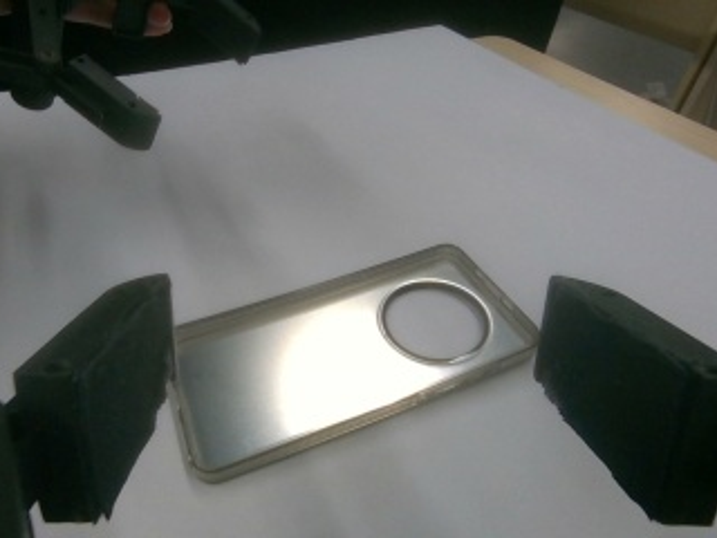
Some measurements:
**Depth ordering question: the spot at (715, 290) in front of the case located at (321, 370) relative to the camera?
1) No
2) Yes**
1

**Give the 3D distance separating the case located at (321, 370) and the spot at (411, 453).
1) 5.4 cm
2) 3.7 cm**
1

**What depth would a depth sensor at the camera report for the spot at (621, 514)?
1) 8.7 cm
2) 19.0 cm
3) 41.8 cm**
2

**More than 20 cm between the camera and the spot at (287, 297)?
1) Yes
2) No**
1

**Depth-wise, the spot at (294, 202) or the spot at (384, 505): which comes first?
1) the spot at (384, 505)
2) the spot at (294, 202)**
1

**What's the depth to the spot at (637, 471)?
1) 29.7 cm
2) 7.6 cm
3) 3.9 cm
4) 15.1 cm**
2

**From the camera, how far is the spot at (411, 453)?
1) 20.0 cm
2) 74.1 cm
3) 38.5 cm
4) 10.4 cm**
1

